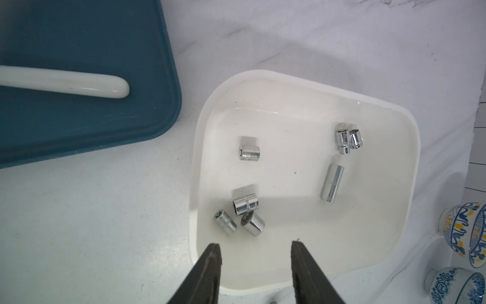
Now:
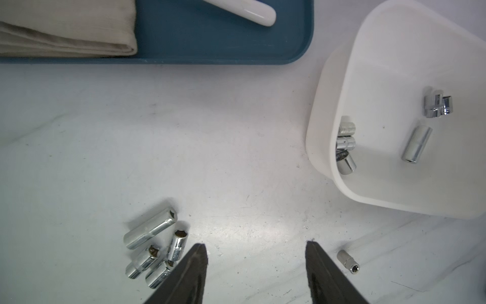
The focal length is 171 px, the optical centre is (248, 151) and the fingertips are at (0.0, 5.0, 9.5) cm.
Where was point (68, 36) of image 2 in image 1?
out of view
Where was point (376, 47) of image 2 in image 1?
[263, 100]
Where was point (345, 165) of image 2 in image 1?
[252, 226]
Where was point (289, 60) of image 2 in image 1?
[157, 133]
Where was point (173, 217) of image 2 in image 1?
out of view
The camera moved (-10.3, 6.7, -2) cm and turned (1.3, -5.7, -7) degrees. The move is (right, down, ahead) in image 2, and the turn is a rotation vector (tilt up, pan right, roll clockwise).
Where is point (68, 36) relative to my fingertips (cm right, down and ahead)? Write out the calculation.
Same point in image 1: out of view, so can't triangulate
Depth by eye ≈ 12.2 cm
Right of the camera ≈ -13.0 cm
Down from the camera ≈ -7.8 cm
From the fingertips = (right, down, depth) − fingertips = (-13.0, -7.8, 12.2) − (0.0, 5.0, 9.5) = (-13.0, -12.8, 2.7) cm
Between the fingers? no
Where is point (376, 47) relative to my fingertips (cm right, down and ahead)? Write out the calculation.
Same point in image 1: (263, 100)
Lens distortion: small
Without the rotation = (263, 100) rotated by (-1.3, 5.7, 7) degrees = (286, 107)
Disparity in x = 286 − 376 = -90 px
Pixels from centre = 286 − 248 = 38 px
Depth = (focal length × move right − pixels from centre × move ahead) ÷ disparity = (171 × (-10.3) − 38 × (-2)) ÷ (-90) = (-1761.3 − (-76)) ÷ (-90) = -1685.3 ÷ (-90) = 18.7 cm
Right of the camera ≈ 13.9 cm
Down from the camera ≈ -10.7 cm
From the fingertips = (right, down, depth) − fingertips = (13.9, -10.7, 18.7) − (0.0, 5.0, 9.5) = (13.9, -15.7, 9.2) cm
Between the fingers? no
